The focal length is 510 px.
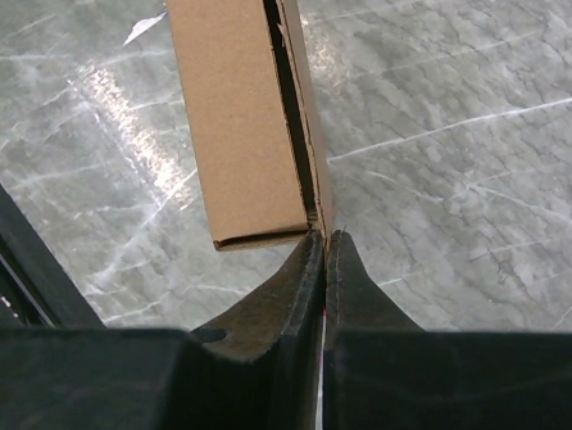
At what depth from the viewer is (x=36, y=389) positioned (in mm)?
34

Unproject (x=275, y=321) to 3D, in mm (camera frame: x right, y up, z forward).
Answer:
(-2, -17, 84)

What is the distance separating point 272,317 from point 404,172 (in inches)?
8.21

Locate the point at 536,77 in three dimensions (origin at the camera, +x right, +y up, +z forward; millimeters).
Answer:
(143, 78, 268)

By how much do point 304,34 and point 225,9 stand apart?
0.14 meters

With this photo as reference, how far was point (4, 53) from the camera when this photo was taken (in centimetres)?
29.4

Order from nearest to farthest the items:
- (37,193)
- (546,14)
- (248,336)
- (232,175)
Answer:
(248,336)
(232,175)
(546,14)
(37,193)

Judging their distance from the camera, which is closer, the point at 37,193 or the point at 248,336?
the point at 248,336

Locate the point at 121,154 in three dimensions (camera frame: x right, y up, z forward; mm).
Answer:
(-91, 34, 292)

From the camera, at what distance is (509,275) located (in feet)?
0.91

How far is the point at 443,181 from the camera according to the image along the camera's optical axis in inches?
10.89

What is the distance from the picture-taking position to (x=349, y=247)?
0.420 ft

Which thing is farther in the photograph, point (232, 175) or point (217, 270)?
point (217, 270)

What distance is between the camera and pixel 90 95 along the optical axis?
291mm

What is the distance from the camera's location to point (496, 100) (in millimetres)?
271

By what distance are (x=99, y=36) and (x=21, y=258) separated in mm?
132

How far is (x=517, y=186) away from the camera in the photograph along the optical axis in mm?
273

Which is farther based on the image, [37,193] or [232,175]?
[37,193]

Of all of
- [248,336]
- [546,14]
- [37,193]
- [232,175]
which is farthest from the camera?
[37,193]

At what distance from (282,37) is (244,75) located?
0.059ft

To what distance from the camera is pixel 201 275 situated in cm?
29.2

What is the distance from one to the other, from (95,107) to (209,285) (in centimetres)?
11.8

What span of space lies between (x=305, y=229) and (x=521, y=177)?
0.18m
